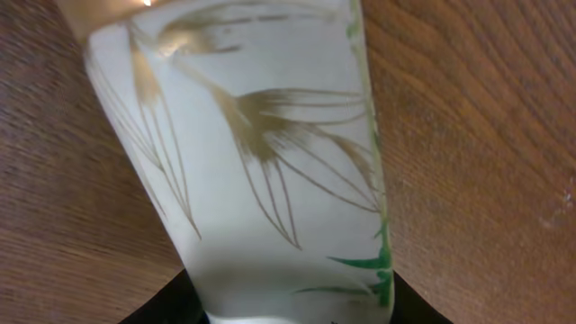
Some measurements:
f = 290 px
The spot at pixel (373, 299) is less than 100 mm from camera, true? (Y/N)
Y
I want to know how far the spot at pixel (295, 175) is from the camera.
60 mm
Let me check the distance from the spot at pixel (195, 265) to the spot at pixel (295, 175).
31 mm
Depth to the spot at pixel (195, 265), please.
66 mm
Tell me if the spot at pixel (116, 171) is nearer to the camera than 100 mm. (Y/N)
Y
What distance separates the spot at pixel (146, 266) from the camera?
97 mm
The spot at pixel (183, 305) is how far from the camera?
63 mm
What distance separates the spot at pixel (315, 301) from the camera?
63 mm
